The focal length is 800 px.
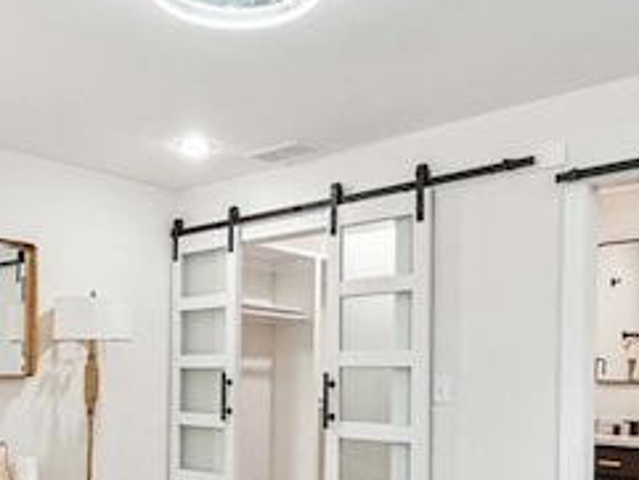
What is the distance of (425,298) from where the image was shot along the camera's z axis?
408 cm

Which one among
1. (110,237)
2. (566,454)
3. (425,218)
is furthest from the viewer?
(110,237)

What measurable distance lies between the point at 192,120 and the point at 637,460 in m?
3.02

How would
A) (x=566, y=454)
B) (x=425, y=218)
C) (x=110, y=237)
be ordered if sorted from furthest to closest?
(x=110, y=237)
(x=425, y=218)
(x=566, y=454)

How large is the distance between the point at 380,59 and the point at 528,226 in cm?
108

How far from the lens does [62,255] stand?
4.68 m

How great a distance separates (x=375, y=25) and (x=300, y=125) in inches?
46.1

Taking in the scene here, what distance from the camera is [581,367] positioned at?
3.58 metres

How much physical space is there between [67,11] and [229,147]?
68.2 inches

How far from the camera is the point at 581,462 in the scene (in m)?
3.53

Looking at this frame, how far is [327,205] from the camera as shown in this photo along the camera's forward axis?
4.61 meters

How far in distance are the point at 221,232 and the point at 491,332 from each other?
6.38ft

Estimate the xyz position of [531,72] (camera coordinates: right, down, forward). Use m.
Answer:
(0.84, -0.66, 3.59)

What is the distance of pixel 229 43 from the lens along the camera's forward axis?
321 cm

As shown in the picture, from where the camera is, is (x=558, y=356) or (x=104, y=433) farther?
(x=104, y=433)

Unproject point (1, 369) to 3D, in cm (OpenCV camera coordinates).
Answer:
(-178, 72, 425)

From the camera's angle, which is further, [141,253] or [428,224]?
[141,253]

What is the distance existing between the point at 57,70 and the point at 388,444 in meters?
2.42

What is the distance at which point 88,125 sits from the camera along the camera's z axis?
13.5 ft

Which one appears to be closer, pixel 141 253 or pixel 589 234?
pixel 589 234

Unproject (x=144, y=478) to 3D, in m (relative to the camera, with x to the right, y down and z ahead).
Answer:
(-1.14, 1.55, 4.97)

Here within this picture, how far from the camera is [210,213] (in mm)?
5237

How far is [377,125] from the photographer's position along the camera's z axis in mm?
4226
